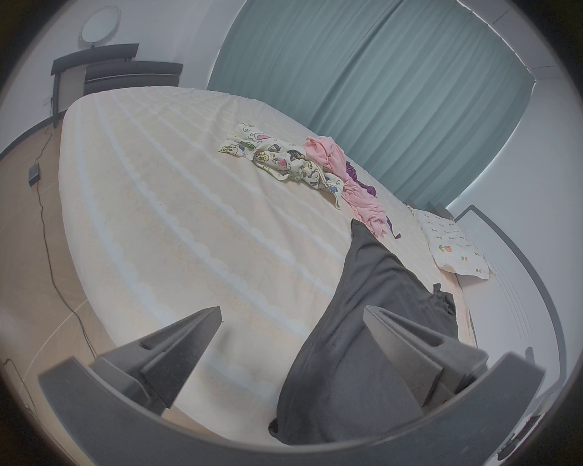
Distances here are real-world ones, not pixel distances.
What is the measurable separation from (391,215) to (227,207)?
0.716m

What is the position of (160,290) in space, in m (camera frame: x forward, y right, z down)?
(0.121, -0.127, 0.055)

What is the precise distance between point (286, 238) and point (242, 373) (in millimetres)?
186

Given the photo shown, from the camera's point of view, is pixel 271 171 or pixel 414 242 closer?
pixel 271 171

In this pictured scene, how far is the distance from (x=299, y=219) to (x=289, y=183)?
12.5 centimetres

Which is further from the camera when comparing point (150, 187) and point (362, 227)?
point (362, 227)

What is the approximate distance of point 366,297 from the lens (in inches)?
9.56

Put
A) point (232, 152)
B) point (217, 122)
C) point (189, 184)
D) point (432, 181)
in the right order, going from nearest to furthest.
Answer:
point (189, 184) < point (232, 152) < point (217, 122) < point (432, 181)

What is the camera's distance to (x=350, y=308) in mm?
206

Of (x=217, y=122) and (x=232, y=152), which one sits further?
(x=217, y=122)

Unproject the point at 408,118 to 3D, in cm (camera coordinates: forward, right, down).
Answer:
(100.1, 104.3, -102.7)

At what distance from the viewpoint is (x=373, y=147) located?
1.289m

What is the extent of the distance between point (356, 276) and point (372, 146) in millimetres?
1521

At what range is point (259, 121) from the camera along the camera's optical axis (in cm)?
62.5

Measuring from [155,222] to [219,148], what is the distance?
251 mm

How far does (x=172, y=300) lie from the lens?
4.83 inches

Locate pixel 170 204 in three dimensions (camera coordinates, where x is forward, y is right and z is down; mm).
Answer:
(182, -166, -40)

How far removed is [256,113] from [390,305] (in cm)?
98.8

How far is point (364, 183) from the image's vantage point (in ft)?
2.557

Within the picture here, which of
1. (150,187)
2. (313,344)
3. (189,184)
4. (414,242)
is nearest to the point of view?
(313,344)

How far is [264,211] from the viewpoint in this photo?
0.858ft

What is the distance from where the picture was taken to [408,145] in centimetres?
112.6

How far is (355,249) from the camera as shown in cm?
30.3
